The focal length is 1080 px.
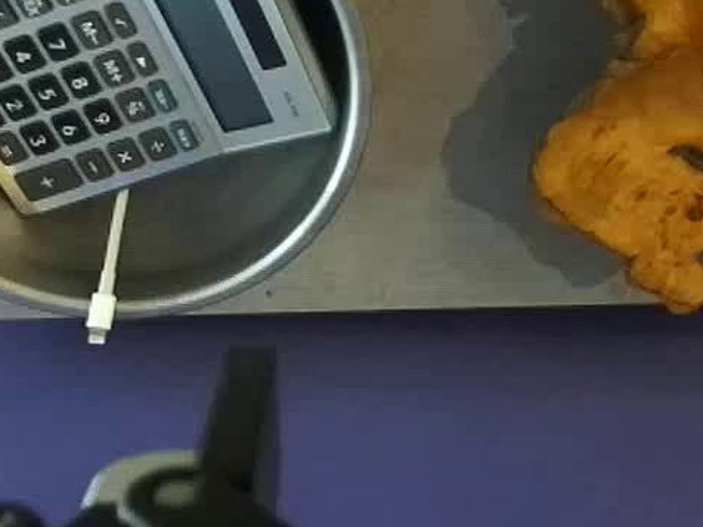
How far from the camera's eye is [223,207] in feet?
1.483

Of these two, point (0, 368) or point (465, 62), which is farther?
point (0, 368)

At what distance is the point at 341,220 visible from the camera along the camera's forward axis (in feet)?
1.686

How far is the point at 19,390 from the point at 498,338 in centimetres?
24.2

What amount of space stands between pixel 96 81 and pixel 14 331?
208 mm

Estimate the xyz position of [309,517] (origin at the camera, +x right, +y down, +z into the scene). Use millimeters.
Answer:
(-18, 110, 469)

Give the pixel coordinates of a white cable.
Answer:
(108,275)

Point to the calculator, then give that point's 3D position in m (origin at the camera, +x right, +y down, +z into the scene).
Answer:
[123, 59], at (-0.085, -0.077, 0.408)

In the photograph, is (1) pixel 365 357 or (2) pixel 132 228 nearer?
(2) pixel 132 228

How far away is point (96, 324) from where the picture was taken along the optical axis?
0.428 meters

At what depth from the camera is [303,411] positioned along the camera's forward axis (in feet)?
1.702

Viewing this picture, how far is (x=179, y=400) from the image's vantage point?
0.526 metres

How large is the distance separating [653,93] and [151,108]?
0.684 ft

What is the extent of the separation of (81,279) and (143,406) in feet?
0.328

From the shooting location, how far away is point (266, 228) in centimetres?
44.7

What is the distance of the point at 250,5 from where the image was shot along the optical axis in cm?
38.7

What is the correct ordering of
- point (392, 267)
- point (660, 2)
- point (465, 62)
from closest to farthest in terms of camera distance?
point (660, 2)
point (465, 62)
point (392, 267)

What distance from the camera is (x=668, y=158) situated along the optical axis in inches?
18.50

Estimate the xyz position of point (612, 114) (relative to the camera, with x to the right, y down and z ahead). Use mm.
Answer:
(109, -63, 452)
